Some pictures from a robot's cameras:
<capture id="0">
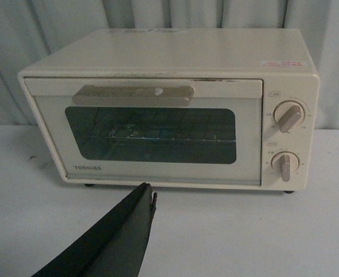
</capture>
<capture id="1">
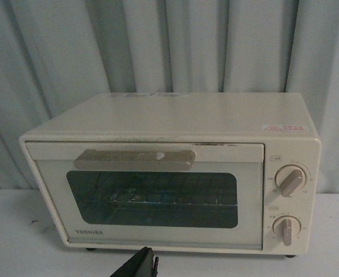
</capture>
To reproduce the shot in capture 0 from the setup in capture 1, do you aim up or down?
Down
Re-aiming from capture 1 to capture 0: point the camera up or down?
Down
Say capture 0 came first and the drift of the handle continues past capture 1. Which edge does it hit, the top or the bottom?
The bottom
